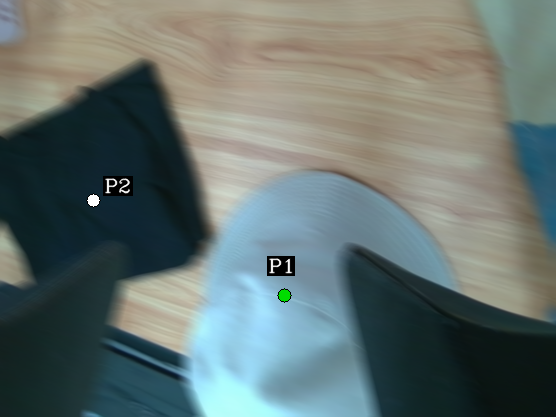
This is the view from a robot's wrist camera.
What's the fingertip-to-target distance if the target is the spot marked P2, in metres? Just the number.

0.338

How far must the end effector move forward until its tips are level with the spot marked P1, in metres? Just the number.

0.031

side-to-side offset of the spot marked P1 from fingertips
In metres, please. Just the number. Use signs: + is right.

0.035

